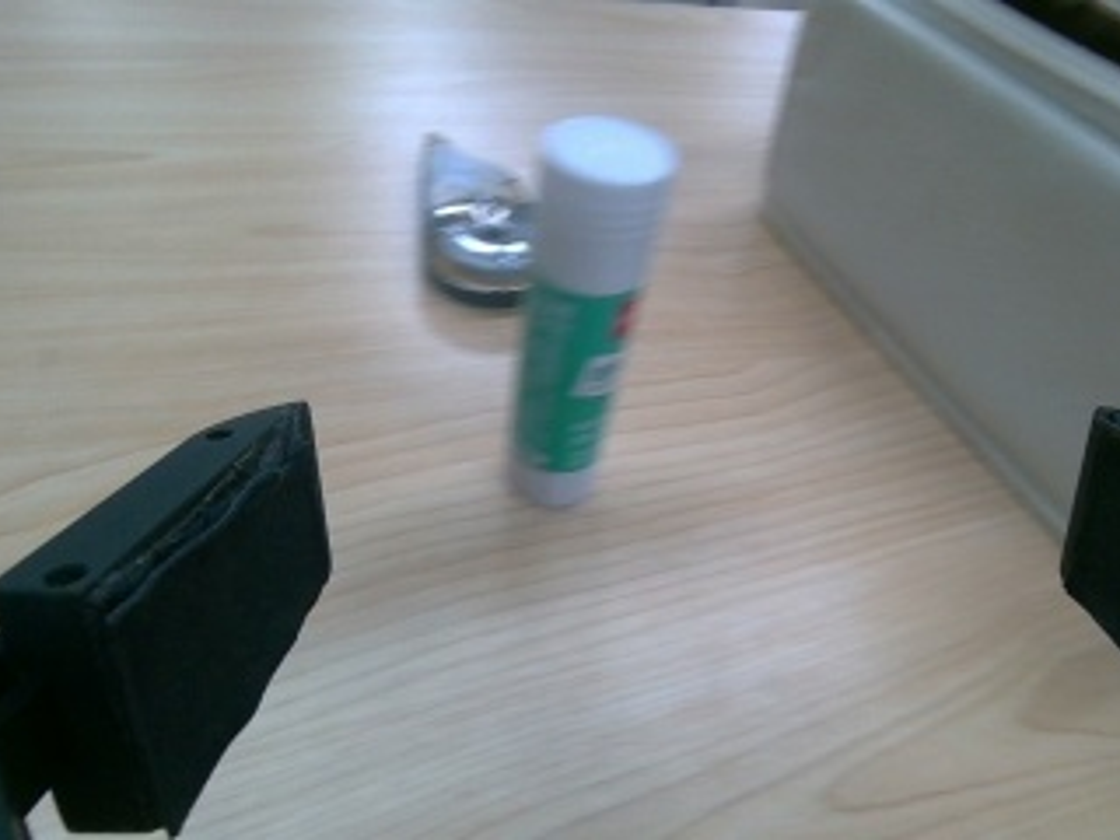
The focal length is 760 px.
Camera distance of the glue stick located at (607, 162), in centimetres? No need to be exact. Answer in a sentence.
The glue stick located at (607, 162) has a depth from the camera of 14 centimetres.
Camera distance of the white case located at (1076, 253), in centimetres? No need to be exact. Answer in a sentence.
The white case located at (1076, 253) has a depth from the camera of 20 centimetres.
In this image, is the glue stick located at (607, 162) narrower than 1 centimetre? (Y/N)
N
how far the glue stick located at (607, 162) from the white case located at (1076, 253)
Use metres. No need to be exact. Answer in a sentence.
A string stretched from the glue stick located at (607, 162) to the white case located at (1076, 253) would measure 0.14 metres.
